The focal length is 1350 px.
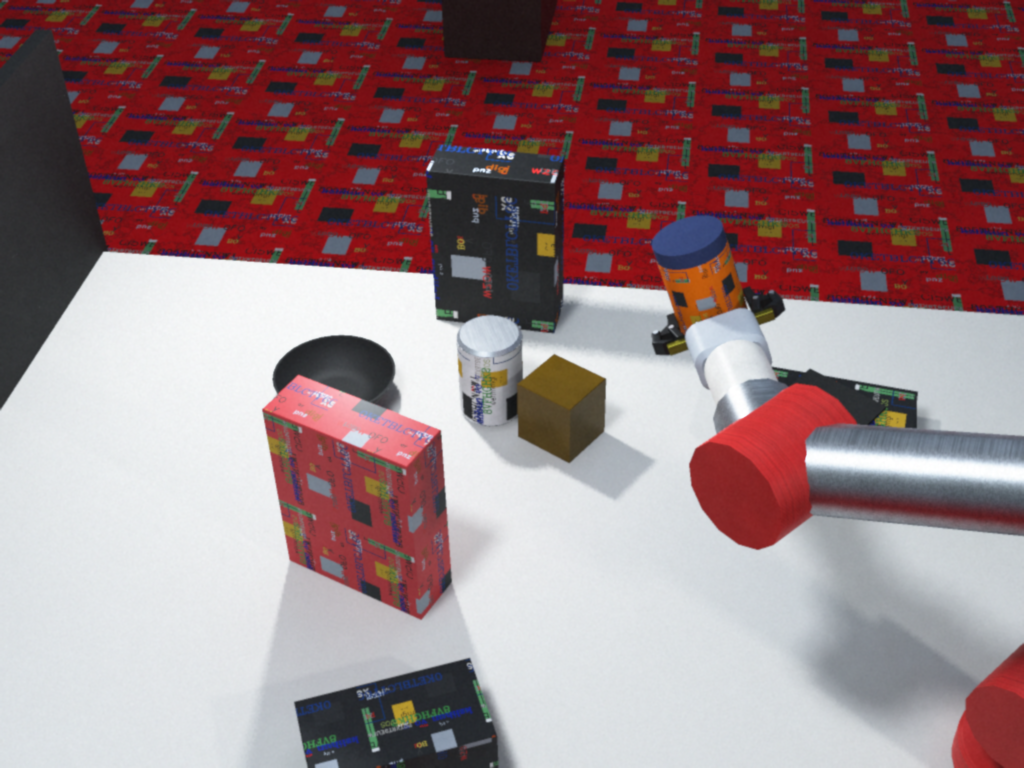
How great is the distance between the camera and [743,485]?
994 millimetres

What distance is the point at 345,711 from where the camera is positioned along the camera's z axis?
1.182 meters

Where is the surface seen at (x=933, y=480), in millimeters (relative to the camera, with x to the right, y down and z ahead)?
(296, 68, 948)

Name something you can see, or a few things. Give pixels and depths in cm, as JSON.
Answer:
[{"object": "bowl", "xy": [339, 366], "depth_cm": 163.0}, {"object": "bottle", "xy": [698, 269], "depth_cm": 118.9}]

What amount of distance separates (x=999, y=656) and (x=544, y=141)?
241.4 centimetres

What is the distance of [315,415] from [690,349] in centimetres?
35.3

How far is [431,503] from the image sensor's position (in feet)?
4.173

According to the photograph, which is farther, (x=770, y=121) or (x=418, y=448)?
(x=770, y=121)

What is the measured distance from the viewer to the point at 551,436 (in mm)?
1500

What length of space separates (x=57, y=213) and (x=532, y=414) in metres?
0.673

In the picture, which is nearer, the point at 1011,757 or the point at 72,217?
the point at 1011,757

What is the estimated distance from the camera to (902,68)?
12.380 feet

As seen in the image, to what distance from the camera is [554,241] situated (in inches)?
62.82

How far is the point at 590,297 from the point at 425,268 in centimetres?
137.8

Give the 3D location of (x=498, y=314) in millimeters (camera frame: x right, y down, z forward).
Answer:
(-17, -87, 1684)

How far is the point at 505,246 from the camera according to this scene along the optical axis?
1.615 meters

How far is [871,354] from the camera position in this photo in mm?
1644

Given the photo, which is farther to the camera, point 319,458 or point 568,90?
point 568,90
